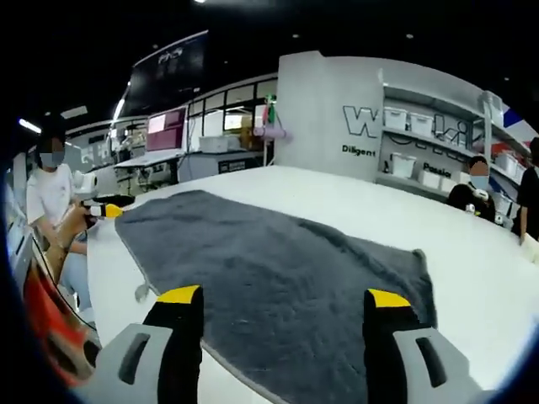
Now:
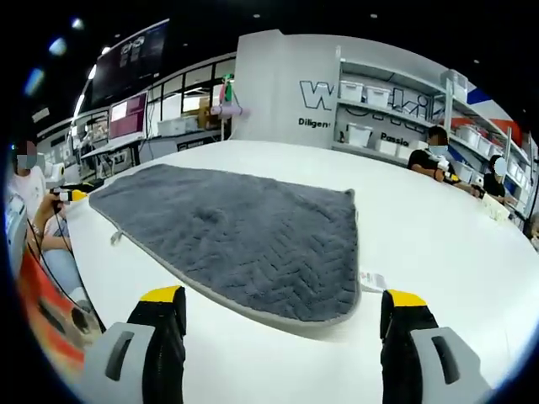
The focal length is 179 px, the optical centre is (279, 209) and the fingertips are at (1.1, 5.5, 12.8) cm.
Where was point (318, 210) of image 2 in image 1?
[398, 283]
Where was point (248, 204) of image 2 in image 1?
[310, 264]
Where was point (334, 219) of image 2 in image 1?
[412, 295]
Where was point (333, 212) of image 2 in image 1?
[410, 285]
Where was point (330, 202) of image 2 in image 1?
[402, 269]
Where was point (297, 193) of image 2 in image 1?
[372, 255]
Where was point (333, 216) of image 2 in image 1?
[411, 291]
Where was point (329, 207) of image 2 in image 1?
[405, 277]
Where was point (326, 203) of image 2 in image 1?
[398, 270]
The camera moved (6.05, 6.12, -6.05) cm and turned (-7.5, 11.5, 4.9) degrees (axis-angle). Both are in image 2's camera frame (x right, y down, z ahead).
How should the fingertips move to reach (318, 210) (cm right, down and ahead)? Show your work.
In image 1: (398, 283)
Lens distortion: too large to triangulate
Depth by eye ≈ 30.5 cm
Right of the camera ≈ 6.8 cm
Down from the camera ≈ 0.2 cm
From the fingertips = (right, down, depth) − fingertips = (6.8, 0.2, 30.5) − (1.1, 5.5, 12.8) = (5.7, -5.3, 17.7) cm
Between the fingers? no
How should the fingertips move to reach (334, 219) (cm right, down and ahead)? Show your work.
In image 1: (412, 295)
Lens distortion: too large to triangulate
Depth by eye ≈ 28.3 cm
Right of the camera ≈ 9.1 cm
Down from the camera ≈ 1.5 cm
From the fingertips = (right, down, depth) − fingertips = (9.1, 1.5, 28.3) − (1.1, 5.5, 12.8) = (8.0, -4.0, 15.5) cm
Between the fingers? no
